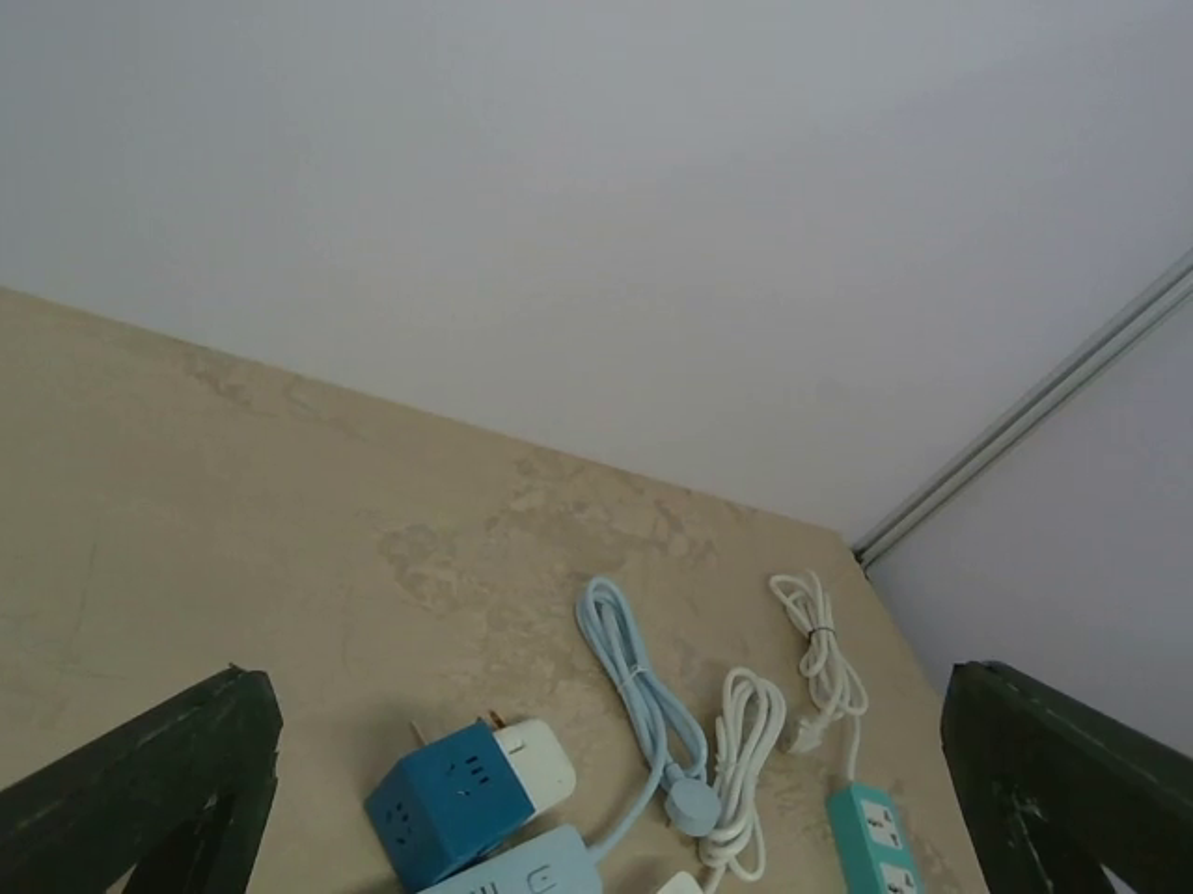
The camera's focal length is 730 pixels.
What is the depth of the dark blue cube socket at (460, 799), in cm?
38.0
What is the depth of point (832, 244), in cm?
65.9
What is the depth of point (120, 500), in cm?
45.5
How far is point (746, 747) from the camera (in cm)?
55.6
